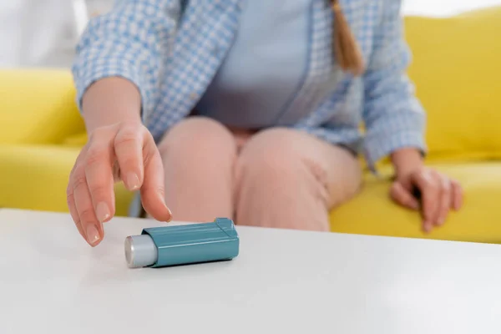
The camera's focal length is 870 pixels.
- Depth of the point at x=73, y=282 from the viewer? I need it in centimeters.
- 65.0 cm
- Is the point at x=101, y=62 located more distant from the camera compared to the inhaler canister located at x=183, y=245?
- yes
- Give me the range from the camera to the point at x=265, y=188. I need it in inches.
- 37.7 in
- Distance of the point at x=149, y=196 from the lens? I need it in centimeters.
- 72.2 cm
